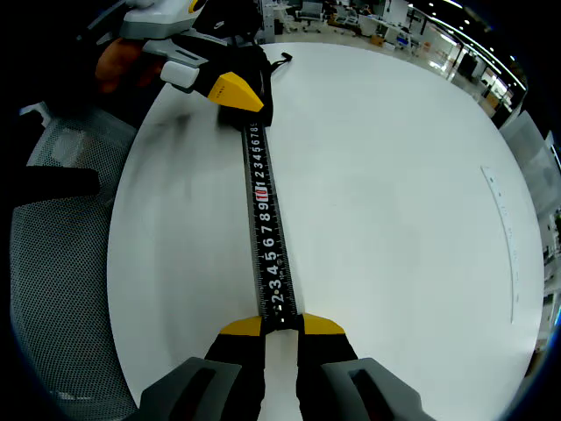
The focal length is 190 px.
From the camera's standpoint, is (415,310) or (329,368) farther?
(415,310)

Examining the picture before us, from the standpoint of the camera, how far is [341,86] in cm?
20.7

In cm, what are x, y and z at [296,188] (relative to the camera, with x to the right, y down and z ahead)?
(1.2, -3.1, 15.9)

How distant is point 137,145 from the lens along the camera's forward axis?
203mm

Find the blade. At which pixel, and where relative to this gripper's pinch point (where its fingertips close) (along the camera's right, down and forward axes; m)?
[265,238], offset (-0.016, -0.052, 0.000)

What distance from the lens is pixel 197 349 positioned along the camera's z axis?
0.12 meters

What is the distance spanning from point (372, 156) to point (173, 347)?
0.27 meters

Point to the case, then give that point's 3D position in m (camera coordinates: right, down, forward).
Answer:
[250,83], at (-0.031, -0.132, 0.137)

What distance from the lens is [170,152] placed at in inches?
7.38

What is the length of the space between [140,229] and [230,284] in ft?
0.39

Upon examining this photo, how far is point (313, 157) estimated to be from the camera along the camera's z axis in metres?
0.17

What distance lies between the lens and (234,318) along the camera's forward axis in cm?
12.8

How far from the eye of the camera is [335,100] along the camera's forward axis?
0.20 meters

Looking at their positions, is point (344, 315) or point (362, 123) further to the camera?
point (362, 123)

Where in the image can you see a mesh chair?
[61, 264]

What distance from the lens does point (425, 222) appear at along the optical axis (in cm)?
14.5

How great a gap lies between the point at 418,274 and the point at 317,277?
97 mm

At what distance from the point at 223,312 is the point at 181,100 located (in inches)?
12.77

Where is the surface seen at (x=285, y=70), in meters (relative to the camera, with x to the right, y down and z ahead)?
(0.004, -0.256, 0.233)

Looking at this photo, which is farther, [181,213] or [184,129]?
[184,129]
